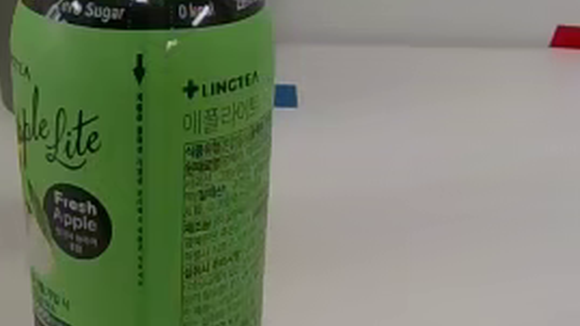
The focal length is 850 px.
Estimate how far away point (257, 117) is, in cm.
19.1
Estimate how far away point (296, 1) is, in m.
0.636
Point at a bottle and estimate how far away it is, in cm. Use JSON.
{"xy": [141, 74], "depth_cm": 17.3}
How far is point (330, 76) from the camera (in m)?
0.593
